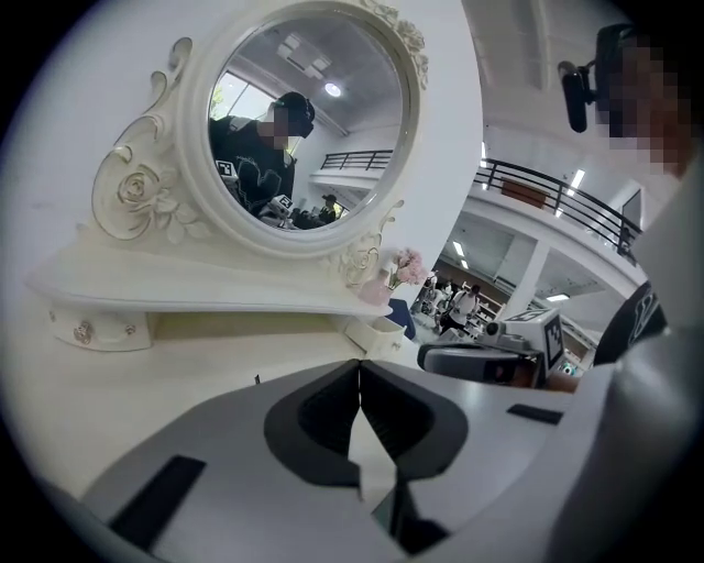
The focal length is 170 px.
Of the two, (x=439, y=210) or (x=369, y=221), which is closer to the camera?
(x=369, y=221)

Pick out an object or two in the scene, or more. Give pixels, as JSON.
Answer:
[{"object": "raised shelf", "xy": [197, 293]}]

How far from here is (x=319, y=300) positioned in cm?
34.4

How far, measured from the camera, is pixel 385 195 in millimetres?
426

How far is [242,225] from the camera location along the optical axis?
24.1cm

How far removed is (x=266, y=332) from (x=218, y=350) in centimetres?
10.4

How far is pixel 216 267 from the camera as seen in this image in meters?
0.247

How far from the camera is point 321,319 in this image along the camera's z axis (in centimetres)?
45.7

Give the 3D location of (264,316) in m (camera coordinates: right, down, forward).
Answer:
(-0.205, 0.081, 0.342)

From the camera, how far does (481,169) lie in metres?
2.360

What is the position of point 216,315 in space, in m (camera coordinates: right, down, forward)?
(-0.268, 0.067, 0.261)

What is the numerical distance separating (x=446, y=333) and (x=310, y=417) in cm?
323.0

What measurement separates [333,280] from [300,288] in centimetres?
12.6

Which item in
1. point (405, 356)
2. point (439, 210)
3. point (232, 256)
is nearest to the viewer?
point (232, 256)

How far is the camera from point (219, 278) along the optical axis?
0.229 metres

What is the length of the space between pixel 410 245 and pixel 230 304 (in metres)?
0.691

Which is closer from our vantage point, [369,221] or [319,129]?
[319,129]

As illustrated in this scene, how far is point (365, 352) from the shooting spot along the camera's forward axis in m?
0.401
